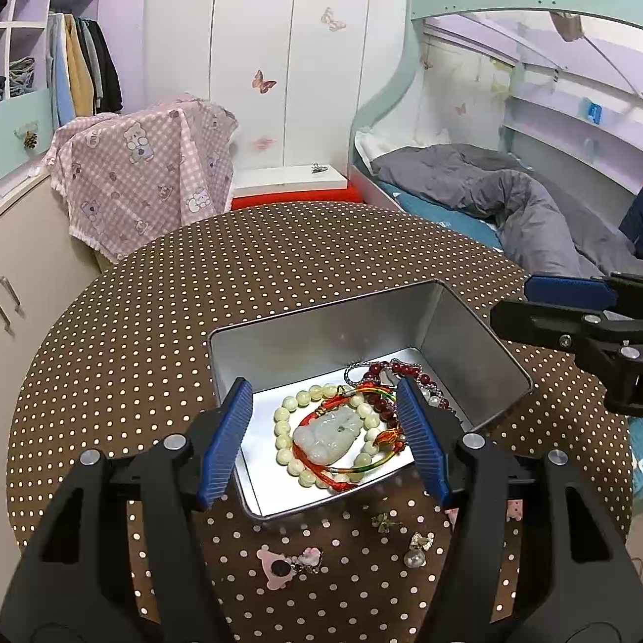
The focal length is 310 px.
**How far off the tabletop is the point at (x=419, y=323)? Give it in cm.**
Around 3.0 centimetres.

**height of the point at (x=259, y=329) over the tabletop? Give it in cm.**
Around 6.1 centimetres.

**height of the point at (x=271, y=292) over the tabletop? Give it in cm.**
Around 0.0 centimetres.

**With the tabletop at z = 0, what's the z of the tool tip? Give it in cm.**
Around 5.8 centimetres.

